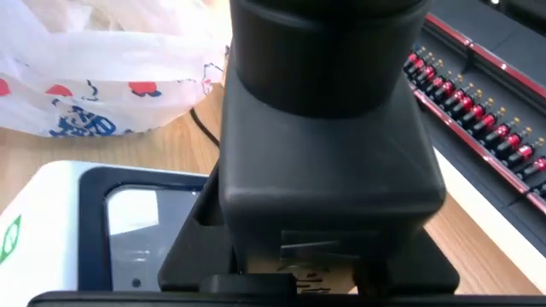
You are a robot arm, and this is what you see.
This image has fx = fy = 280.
depth at the spot at (x=165, y=205) (centimeters)	13.9
distance from the scanner at (x=94, y=223) to the spot at (x=169, y=208) (centimeters)	3.6
lens-to-scanner at (x=94, y=223) distance (centimeters)	10.8
greater camera distance (the spot at (x=169, y=208), the spot at (x=184, y=94))	spot at (x=184, y=94)
viewer distance to the spot at (x=517, y=264) (centimeters)	21.4
distance camera to the spot at (x=101, y=215) (centimeters)	11.3
